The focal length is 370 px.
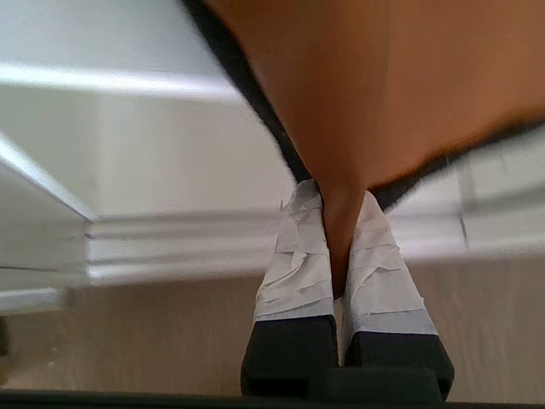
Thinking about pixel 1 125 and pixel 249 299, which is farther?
pixel 249 299

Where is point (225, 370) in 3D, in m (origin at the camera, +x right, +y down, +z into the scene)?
(-0.089, 0.315, 0.698)

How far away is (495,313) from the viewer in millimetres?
912

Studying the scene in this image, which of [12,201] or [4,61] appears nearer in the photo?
[4,61]

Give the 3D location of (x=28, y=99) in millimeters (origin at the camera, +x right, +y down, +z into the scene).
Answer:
(-202, -87, 317)

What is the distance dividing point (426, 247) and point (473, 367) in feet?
1.142

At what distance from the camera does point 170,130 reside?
0.671m

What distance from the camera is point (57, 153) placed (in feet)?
1.307

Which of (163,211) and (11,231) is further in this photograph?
(163,211)

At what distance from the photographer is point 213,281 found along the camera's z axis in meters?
0.719

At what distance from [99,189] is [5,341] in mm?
291

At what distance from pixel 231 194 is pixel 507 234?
52.8 cm

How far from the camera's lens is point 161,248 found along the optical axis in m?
0.634

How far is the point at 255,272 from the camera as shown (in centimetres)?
67.3

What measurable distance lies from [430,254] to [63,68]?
758 millimetres

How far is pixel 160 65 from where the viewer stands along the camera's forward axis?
219 millimetres

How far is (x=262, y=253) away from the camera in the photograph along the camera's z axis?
67.5 centimetres
